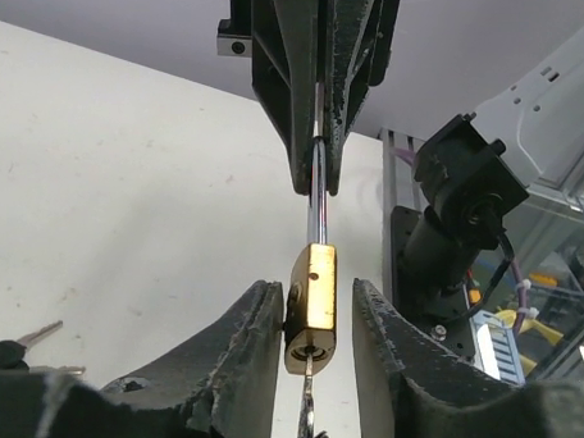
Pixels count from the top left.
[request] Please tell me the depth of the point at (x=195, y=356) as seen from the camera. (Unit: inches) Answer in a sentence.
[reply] The estimated depth of the point at (x=195, y=356) from the camera is 3 in.
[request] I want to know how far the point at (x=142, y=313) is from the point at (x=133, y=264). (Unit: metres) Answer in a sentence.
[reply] The estimated distance from the point at (x=133, y=264) to the point at (x=142, y=313) is 0.05 m.
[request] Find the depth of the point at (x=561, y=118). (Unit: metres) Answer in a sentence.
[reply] The point at (x=561, y=118) sits 0.36 m from the camera.
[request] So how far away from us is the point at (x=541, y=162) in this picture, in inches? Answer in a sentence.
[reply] The point at (x=541, y=162) is at a depth of 15 in.
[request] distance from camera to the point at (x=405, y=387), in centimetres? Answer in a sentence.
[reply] The distance from the camera to the point at (x=405, y=387) is 7 cm.
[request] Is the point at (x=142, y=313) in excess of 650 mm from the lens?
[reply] nope
